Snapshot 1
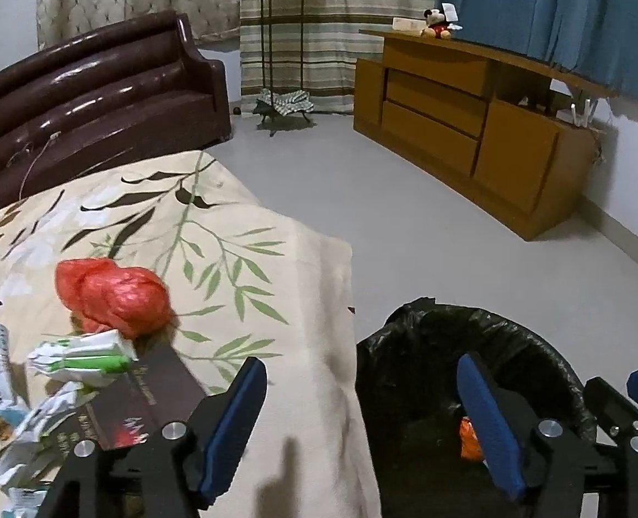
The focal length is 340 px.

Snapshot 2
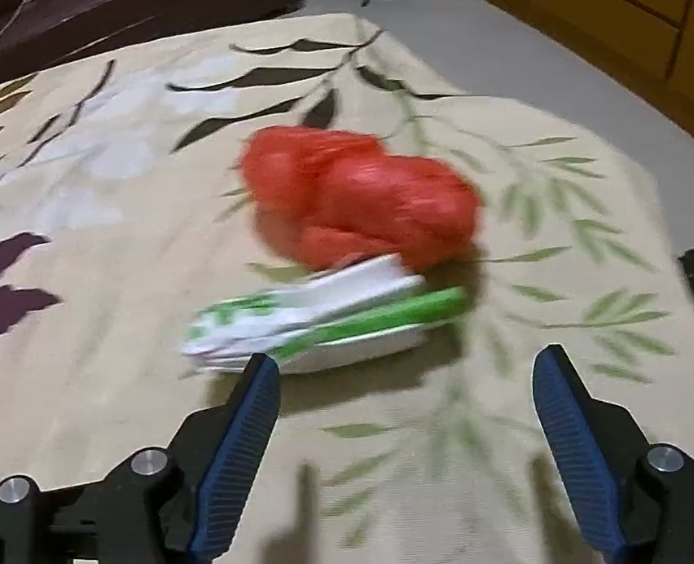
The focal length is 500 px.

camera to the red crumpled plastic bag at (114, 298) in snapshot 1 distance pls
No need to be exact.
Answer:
16 centimetres
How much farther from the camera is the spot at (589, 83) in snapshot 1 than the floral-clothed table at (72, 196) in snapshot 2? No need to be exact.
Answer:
60 centimetres
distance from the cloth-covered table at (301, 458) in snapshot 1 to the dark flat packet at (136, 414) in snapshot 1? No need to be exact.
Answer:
7 centimetres
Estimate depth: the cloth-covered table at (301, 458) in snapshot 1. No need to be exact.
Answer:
13 centimetres
